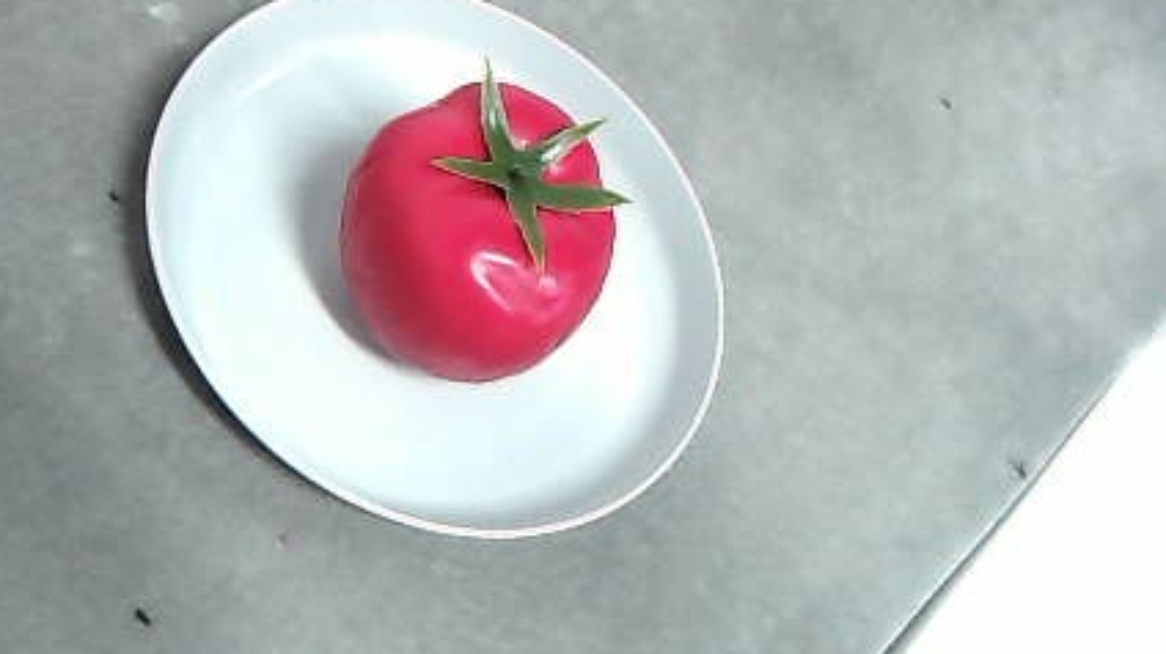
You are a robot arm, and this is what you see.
- Set the gripper width for the tomato at column 477, row 234: how wide is it? Roughly is fine.
- 8 centimetres
- check: width of the plate at column 273, row 111 < 8 centimetres?
- nope
- How far is the green spiky calyx at column 512, row 171 located from the plate at column 273, row 111? Roughly is fine.
- 9 centimetres
- In this picture, how far from the camera is the tomato at column 477, row 234? Roughly is fine.
- 33 centimetres
